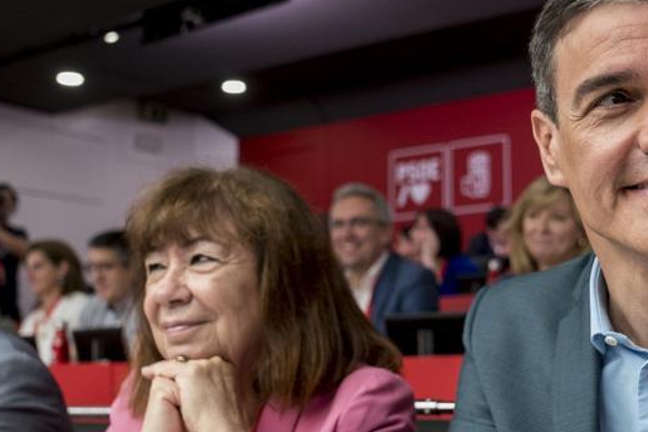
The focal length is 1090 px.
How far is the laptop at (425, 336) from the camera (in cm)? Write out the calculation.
Edge pixels: (385, 334), (463, 334)
Actual size ≈ 23.1 cm
Size in pixels = 463 - 385 = 78 px
Distance from the camera = focal length * actual size / size in pixels = 1090 * 23.1 / 78 = 322.8 cm
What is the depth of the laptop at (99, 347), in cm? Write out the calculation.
Edge pixels: (73, 345), (126, 344)
Actual size ≈ 21.3 cm
Size in pixels = sqrt((126 - 73)^2 + (345 - 344)^2) = 53 px
Distance from the camera = focal length * actual size / size in pixels = 1090 * 21.3 / 53 = 438.1 cm
